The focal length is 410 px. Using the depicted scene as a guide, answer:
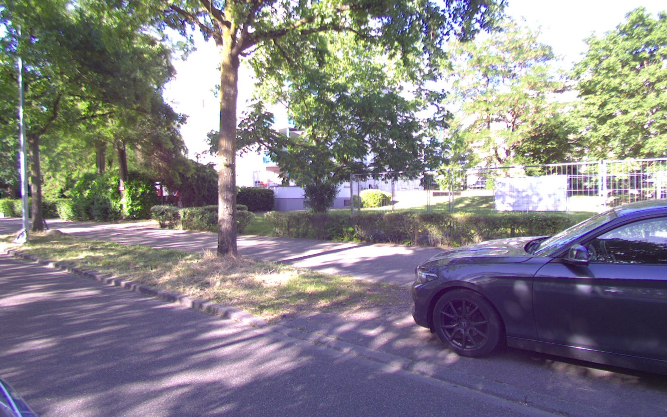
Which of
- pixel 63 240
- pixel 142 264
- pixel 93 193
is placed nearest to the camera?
pixel 142 264

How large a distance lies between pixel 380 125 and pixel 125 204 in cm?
1526

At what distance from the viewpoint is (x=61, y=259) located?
33.2ft

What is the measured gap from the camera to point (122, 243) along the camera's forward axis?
13922 mm

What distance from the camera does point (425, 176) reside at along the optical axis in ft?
61.6

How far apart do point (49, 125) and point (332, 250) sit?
12047mm

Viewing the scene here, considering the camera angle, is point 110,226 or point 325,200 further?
point 110,226

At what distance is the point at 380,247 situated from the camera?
1062 centimetres

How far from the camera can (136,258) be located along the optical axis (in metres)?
10.1

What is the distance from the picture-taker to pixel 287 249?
36.6 ft

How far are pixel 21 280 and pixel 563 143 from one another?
2833cm

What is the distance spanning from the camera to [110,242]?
14038 mm

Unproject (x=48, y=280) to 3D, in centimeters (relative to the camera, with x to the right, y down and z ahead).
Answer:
(-571, 141, 817)

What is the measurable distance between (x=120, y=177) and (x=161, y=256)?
15.4 metres

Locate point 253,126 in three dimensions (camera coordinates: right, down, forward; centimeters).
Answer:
(-291, -292, 1475)

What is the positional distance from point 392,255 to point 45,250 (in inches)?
421

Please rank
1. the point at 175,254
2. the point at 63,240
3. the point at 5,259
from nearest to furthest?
the point at 175,254, the point at 5,259, the point at 63,240

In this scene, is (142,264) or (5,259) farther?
(5,259)

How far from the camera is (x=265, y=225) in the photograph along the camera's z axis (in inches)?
720

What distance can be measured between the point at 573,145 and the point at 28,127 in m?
27.8

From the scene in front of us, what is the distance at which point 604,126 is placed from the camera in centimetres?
2046

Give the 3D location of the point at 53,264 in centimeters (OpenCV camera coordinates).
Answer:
(-676, 131, 983)

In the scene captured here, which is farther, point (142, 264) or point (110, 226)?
point (110, 226)
